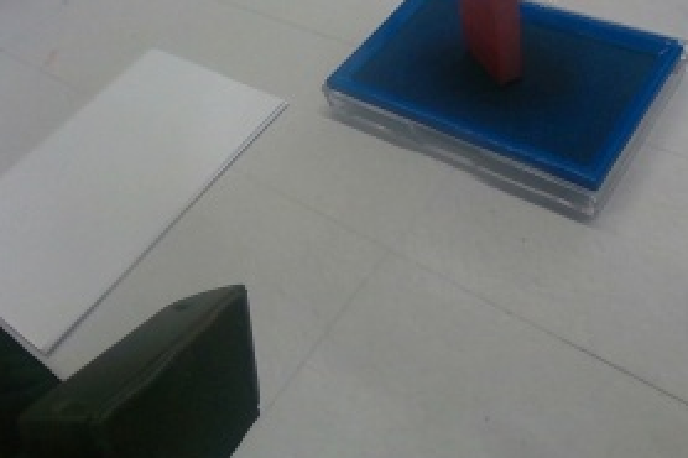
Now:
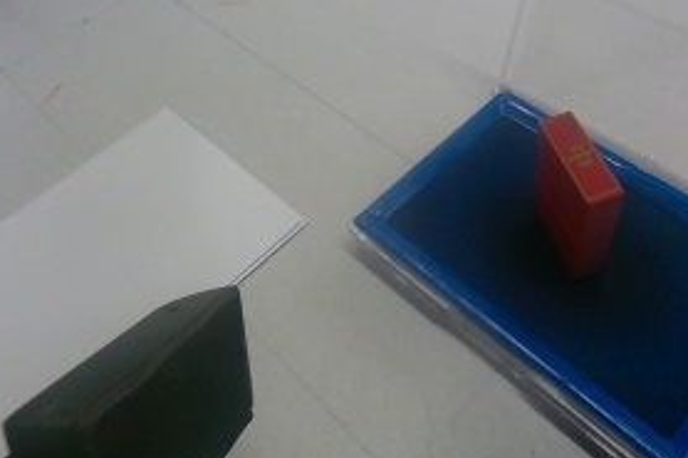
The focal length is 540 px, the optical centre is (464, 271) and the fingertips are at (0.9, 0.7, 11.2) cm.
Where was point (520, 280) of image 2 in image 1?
[461, 93]
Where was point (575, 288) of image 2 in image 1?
[504, 92]
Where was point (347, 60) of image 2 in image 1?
out of view
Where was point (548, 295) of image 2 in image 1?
[483, 98]
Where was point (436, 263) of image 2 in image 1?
[395, 96]
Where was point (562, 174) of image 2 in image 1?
out of view
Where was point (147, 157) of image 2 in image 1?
[144, 85]
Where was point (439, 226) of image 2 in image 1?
[393, 74]
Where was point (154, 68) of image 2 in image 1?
[135, 24]
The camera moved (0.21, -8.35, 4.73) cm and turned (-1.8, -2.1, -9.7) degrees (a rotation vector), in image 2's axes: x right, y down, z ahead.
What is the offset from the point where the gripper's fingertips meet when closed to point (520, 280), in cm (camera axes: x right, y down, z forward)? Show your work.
Match in image 1: (461, 93)
Lens distortion: small
With the camera's turn undone = (461, 93) rotated by (1.8, 2.1, 9.7) degrees = (513, 78)
Parallax in y = 78 - 280 = -202 px
Pixels from centre = 78 - 271 = -193 px
Depth = (focal length * move down - pixels from centre * move ahead) / parallax = (540 * (-8.35) - (-193) * 4.73) / (-202) = (-4509 - (-912.89)) / (-202) = -3596.11 / (-202) = 17.8 cm
Right of the camera = (x - centre x) * depth / focal length = (520 - 464) * 17.8 / 540 = 1.8 cm
Down from the camera = (y - centre y) * depth / focal length = (280 - 271) * 17.8 / 540 = 0.3 cm
From the fingertips = (right, down, depth) - fingertips = (1.8, 0.3, 17.8) - (0.9, 0.7, 11.2) = (0.9, -0.4, 6.6) cm
Is that point where the fingertips would close? no
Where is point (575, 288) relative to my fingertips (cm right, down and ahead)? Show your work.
Match in image 1: (504, 92)
Lens distortion: small
With the camera's turn undone = (504, 92) rotated by (1.8, 2.1, 9.7) degrees = (556, 83)
Parallax in y = 83 - 288 = -205 px
Pixels from centre = 83 - 271 = -188 px
Depth = (focal length * move down - pixels from centre * move ahead) / parallax = (540 * (-8.35) - (-188) * 4.73) / (-205) = (-4509 - (-889.24)) / (-205) = -3619.76 / (-205) = 17.7 cm
Right of the camera = (x - centre x) * depth / focal length = (575 - 464) * 17.7 / 540 = 3.6 cm
Down from the camera = (y - centre y) * depth / focal length = (288 - 271) * 17.7 / 540 = 0.6 cm
From the fingertips = (right, down, depth) - fingertips = (3.6, 0.6, 17.7) - (0.9, 0.7, 11.2) = (2.7, -0.1, 6.5) cm
Is that point where the fingertips would close? no
